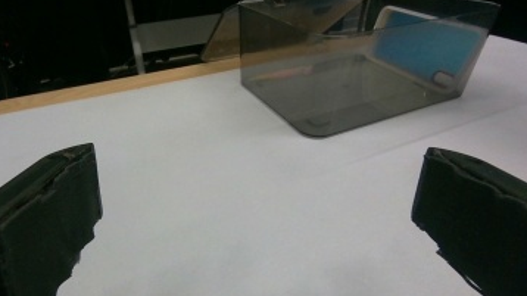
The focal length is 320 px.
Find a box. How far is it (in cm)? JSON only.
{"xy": [362, 58], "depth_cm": 27.4}
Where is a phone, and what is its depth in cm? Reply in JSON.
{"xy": [432, 46], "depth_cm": 30.3}
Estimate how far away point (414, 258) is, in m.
0.199
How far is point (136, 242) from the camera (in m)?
0.216
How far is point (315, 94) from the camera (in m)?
0.285
